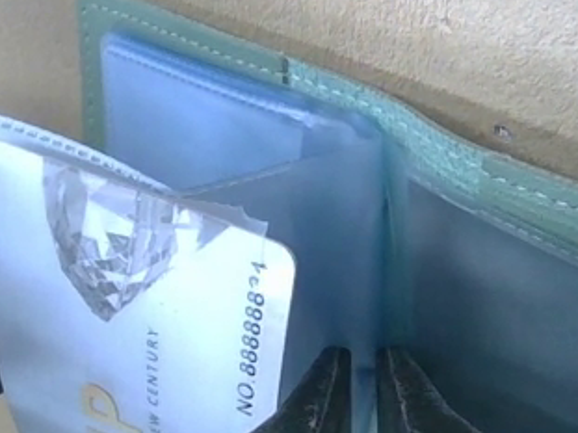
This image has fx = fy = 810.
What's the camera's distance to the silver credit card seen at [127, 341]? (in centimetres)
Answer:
12.2
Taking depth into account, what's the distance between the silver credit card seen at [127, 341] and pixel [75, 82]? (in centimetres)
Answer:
9.1
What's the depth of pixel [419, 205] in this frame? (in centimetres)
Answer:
13.4
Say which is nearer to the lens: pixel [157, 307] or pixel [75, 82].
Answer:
pixel [157, 307]
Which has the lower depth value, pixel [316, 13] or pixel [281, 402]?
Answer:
pixel [281, 402]
